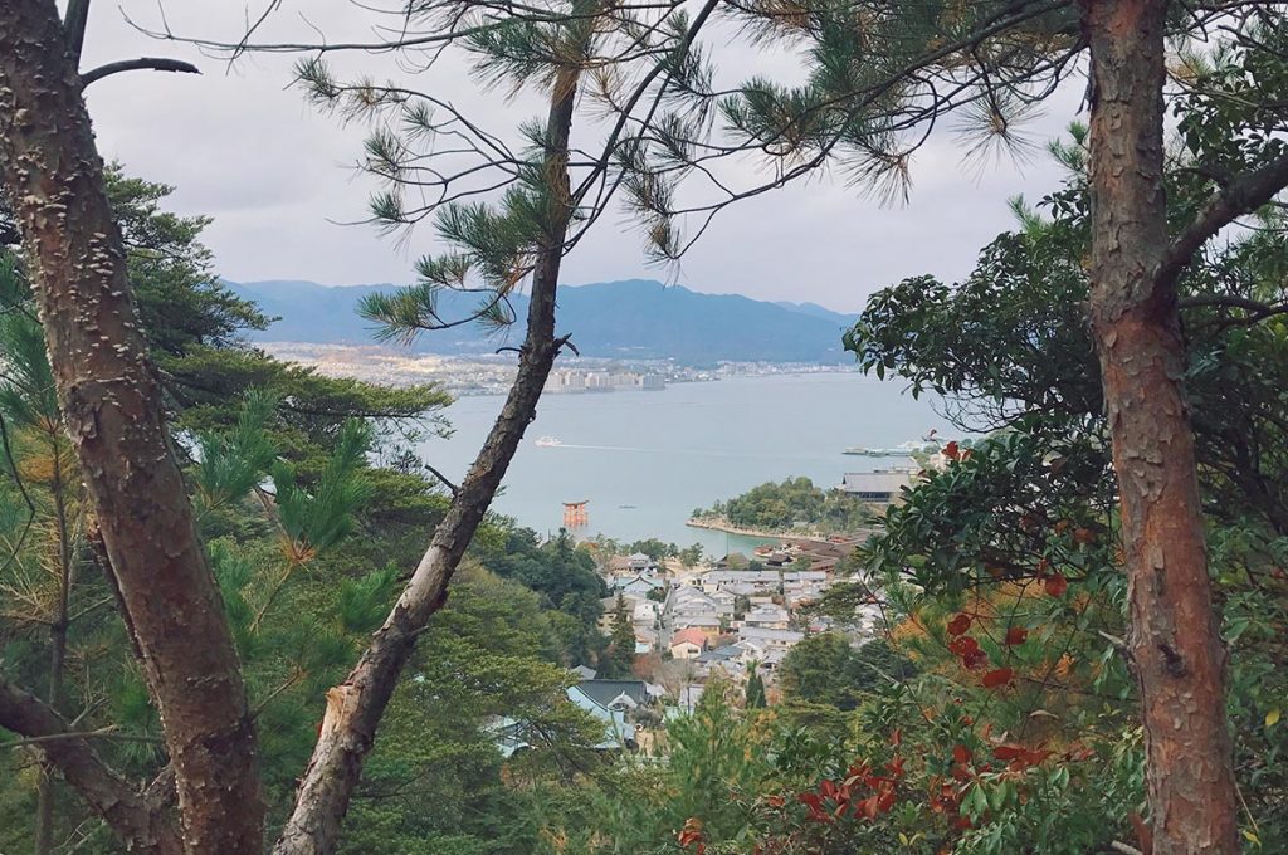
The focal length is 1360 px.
How far from the camera would you say the thin tree branch at [138, 67] is (feet)? Digits only. -> 11.0
